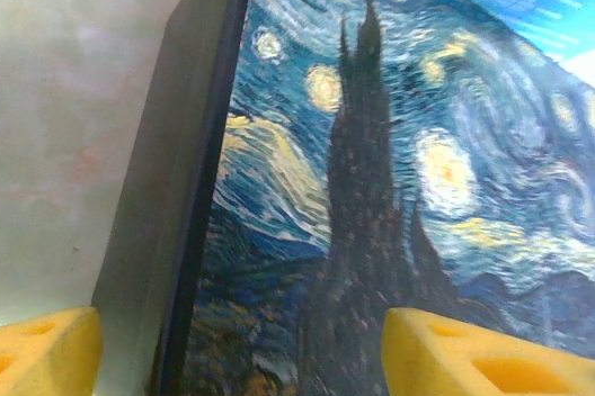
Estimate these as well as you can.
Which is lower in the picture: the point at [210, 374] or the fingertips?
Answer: The point at [210, 374].
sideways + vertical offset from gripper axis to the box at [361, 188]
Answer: Right by 34 millimetres and up by 4 millimetres.
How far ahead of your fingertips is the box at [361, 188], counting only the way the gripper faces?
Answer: 40 millimetres.
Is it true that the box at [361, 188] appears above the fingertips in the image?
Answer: Yes.
